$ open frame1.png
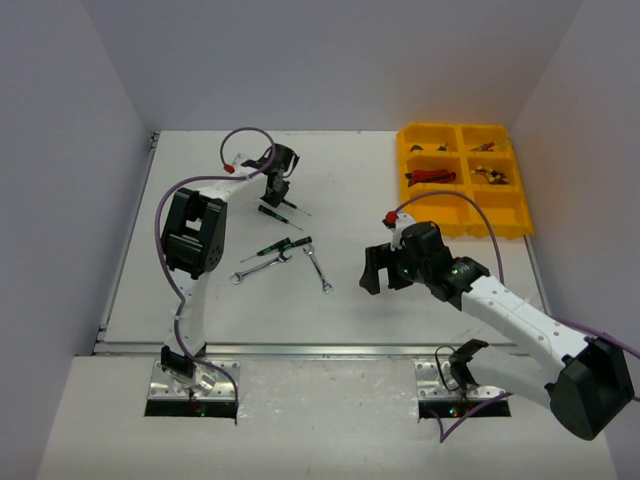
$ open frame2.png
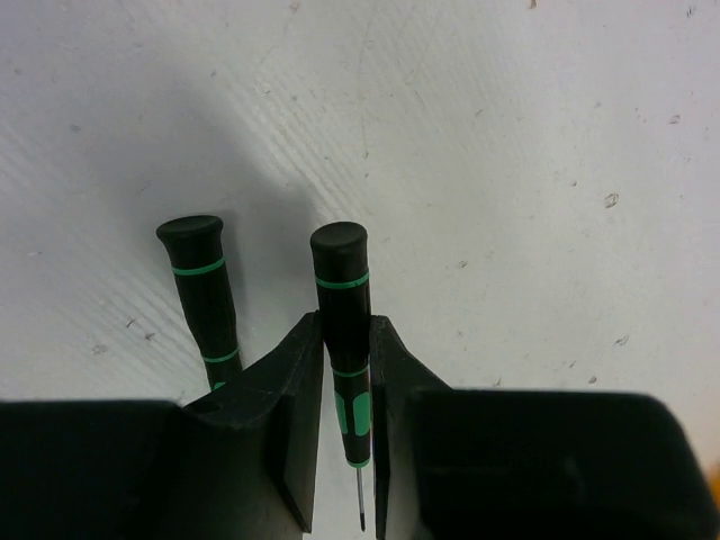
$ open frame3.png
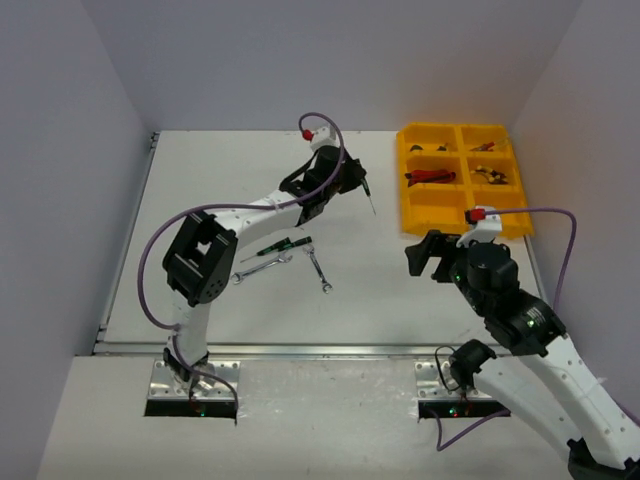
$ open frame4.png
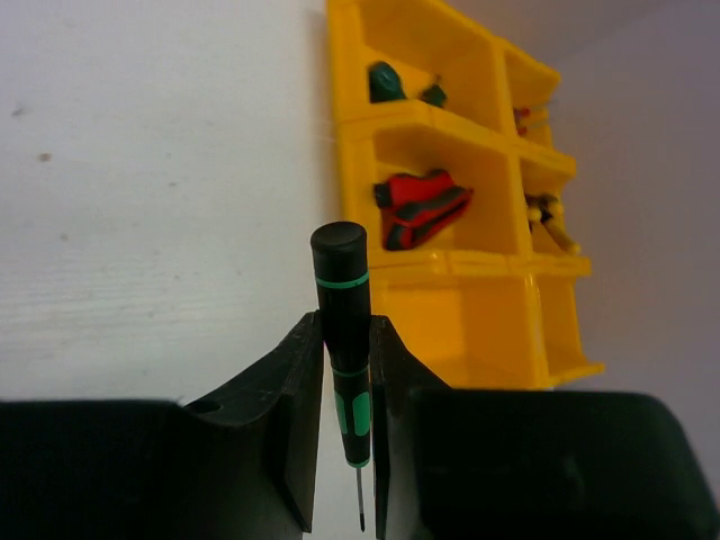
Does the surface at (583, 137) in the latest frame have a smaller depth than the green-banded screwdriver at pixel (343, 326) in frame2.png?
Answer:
No
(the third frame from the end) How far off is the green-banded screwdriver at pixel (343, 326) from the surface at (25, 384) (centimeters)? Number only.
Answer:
10.6
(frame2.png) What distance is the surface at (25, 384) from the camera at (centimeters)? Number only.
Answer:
14.1
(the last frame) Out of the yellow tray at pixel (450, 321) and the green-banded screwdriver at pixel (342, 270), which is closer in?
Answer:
green-banded screwdriver
